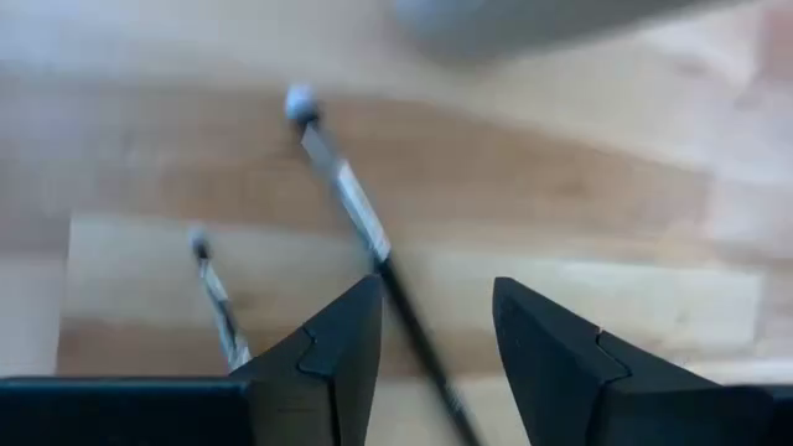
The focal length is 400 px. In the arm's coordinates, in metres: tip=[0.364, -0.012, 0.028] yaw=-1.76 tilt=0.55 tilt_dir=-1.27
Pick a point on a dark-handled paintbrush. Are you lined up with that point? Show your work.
Dark-handled paintbrush: at (359, 223)
Where the gripper would land: (404, 282)
Offset right in the image ≈ -0.015 m
Offset up in the image ≈ 0.019 m
Image right, in the arm's axes = (cos(yaw), sin(yaw)) = (cos(-1.76), sin(-1.76)) = (-0.188, -0.982)
Image up, in the arm's axes = (-sin(yaw), cos(yaw)) = (0.982, -0.188)
Move = offset right × image right + offset up × image up = -0.015 × (-0.188, -0.982) + 0.019 × (0.982, -0.188) = (0.021, 0.011) m
Goal = tip + move = (0.364, -0.012) + (0.021, 0.011) = (0.385, -0.001) m
Distance to move = √(0.021² + 0.011²) = 0.024 m
Lined up (within 0.02 m)? 0.024 ≥ 0.02, so no
